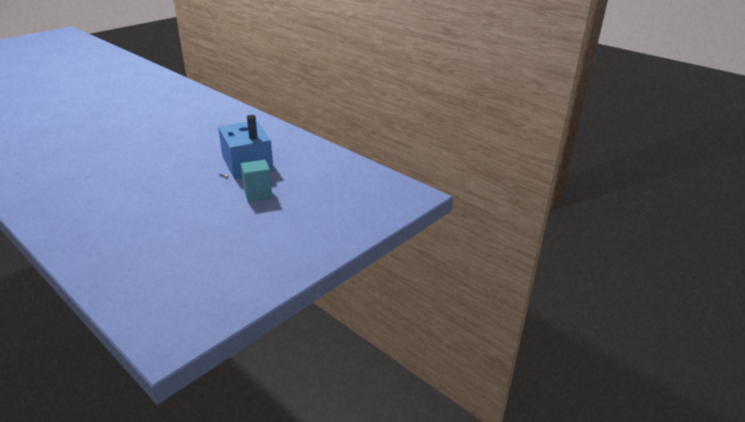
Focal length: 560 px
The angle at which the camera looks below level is 33 degrees.
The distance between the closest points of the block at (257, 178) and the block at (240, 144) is 4.6 centimetres.
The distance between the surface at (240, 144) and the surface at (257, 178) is 8.8 centimetres.
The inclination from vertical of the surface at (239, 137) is 89 degrees.
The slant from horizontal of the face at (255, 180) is 90 degrees.
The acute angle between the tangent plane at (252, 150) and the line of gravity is 0 degrees.
